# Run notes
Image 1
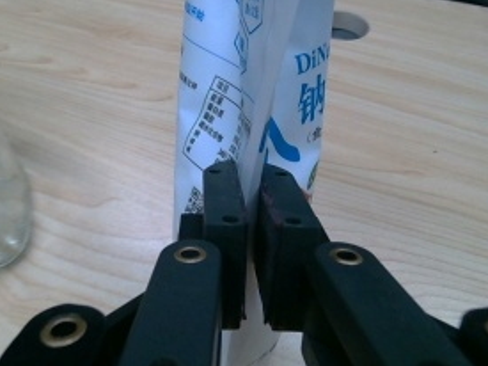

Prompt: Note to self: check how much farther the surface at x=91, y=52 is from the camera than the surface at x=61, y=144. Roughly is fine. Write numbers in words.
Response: seven centimetres

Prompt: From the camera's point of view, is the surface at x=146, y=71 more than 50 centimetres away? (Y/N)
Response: N

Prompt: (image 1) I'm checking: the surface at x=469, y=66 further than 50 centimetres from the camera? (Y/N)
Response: N

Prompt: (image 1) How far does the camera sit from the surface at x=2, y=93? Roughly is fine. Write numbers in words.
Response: twenty-eight centimetres

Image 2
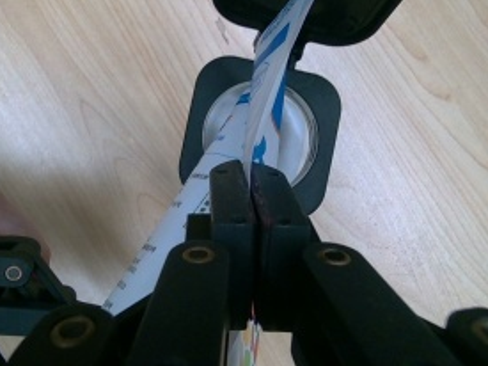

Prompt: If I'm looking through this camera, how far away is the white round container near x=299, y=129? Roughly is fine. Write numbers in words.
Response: twenty centimetres

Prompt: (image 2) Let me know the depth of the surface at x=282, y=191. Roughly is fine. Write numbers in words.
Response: nine centimetres

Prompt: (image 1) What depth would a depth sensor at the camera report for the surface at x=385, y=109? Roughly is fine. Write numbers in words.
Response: twenty-eight centimetres

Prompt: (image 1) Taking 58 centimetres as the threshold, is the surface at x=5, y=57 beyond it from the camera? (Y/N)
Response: N

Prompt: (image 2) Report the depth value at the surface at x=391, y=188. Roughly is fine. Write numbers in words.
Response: twenty-nine centimetres

